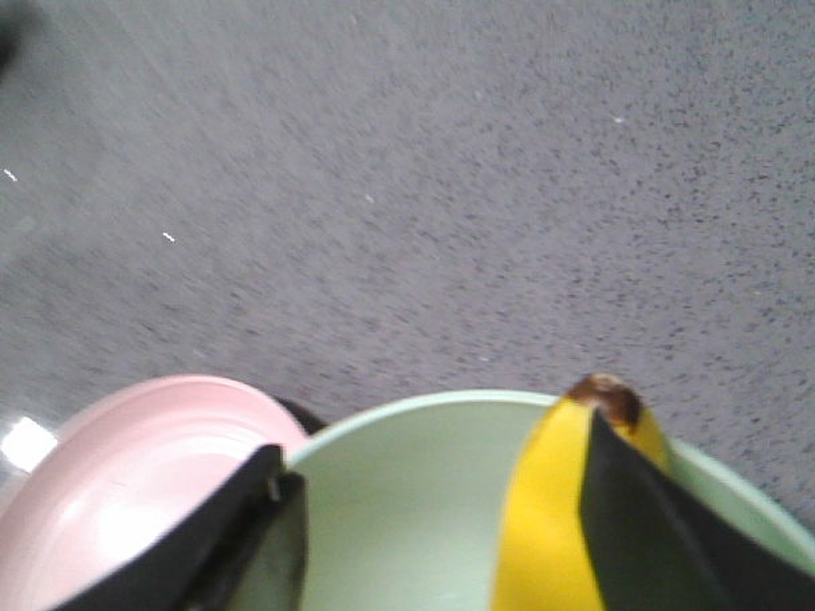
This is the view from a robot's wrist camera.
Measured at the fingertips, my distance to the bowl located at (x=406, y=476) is 4.4 inches.
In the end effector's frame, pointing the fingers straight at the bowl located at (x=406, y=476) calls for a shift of 0.4 inches to the left and 2.5 inches down.
